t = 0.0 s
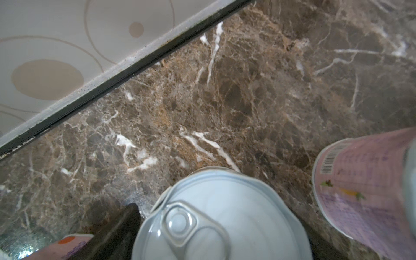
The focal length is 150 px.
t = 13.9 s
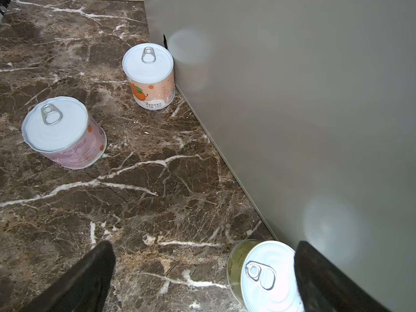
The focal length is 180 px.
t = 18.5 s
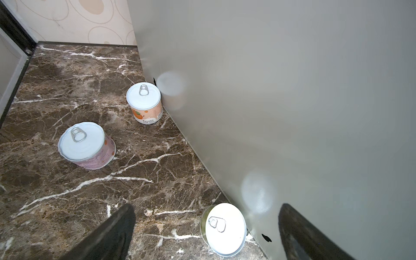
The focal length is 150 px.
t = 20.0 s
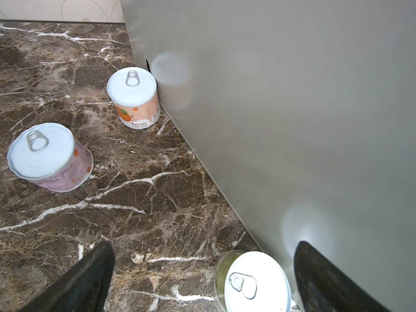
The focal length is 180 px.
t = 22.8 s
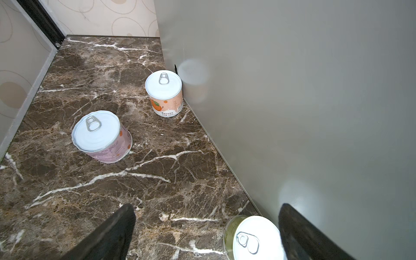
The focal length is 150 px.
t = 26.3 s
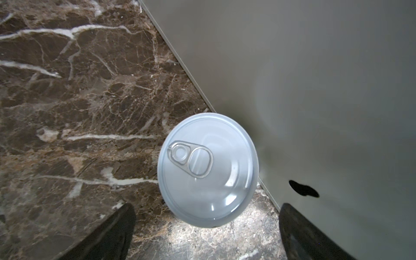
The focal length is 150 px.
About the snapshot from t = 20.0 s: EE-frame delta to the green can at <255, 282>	6 centimeters right / 12 centimeters down / 6 centimeters forward
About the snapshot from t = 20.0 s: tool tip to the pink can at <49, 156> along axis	15 centimeters
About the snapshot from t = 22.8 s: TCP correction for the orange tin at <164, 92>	8 centimeters left / 2 centimeters up
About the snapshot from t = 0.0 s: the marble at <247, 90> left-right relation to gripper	Right
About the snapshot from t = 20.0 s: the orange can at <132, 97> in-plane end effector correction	11 centimeters left / 3 centimeters up
